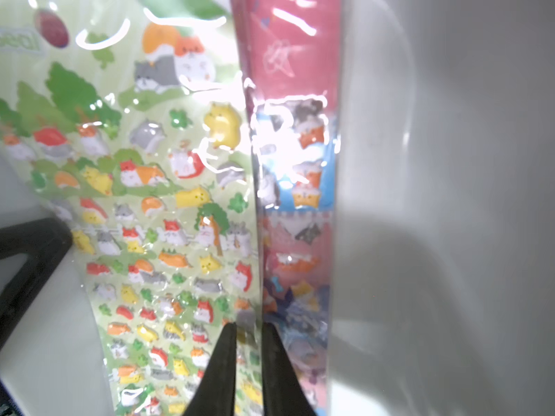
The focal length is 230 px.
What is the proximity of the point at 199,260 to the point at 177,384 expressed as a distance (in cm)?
8.4

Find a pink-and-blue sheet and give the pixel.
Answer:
[296,162]

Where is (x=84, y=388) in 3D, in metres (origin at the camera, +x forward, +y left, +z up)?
(0.117, 0.105, -0.092)

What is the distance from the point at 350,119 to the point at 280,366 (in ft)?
0.246

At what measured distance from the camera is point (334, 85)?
2.48 inches

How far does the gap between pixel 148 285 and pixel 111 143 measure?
65mm

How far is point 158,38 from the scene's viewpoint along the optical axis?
0.059 meters

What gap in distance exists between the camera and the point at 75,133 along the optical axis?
73 millimetres

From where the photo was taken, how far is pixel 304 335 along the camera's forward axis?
0.382 feet

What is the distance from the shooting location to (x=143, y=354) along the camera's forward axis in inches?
4.91

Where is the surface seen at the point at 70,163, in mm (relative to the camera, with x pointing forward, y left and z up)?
(79, 78, 16)

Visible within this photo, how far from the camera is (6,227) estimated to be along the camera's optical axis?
0.248 feet

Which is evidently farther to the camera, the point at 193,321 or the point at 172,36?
the point at 193,321

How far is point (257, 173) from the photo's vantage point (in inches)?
3.19

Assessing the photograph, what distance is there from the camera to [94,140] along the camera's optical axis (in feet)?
0.241

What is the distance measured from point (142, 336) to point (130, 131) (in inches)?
4.11

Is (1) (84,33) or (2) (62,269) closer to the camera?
(1) (84,33)

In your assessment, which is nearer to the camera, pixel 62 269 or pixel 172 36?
pixel 172 36
